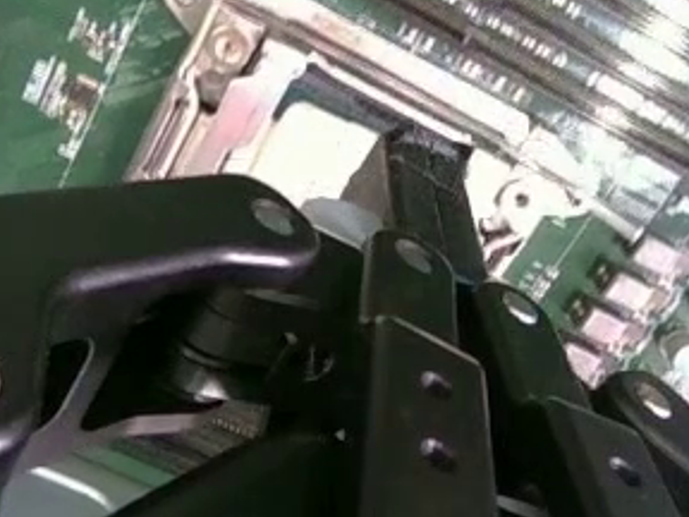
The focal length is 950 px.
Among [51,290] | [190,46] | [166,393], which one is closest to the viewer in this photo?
[51,290]

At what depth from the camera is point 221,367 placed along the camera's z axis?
112mm

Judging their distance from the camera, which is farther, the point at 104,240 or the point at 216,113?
the point at 216,113

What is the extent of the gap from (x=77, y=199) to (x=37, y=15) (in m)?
0.106

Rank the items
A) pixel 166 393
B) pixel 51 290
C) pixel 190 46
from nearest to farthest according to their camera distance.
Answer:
pixel 51 290, pixel 166 393, pixel 190 46

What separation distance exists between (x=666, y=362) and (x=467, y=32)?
0.097 meters

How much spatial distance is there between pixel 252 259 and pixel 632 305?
0.435ft

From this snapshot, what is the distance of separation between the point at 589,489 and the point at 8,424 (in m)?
0.054

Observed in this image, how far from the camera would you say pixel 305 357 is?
115mm

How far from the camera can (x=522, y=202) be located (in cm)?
20.6

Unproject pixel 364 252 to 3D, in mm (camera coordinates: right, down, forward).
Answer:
(3, -1, 123)

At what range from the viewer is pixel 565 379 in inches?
4.57

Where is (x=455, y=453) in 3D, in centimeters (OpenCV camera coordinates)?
(1.0, 1.8, 8.7)

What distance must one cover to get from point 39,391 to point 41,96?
0.136 meters

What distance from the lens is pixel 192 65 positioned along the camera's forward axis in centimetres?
19.2

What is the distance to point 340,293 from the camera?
4.67 inches

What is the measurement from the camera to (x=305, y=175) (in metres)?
0.199

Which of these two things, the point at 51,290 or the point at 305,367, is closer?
the point at 51,290

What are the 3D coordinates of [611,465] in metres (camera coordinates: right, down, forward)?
(0.027, 0.021, 0.096)

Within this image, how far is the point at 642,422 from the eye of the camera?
0.117m

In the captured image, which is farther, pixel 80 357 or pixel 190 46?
pixel 190 46

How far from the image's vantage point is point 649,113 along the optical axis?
0.201m

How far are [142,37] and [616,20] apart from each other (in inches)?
3.80
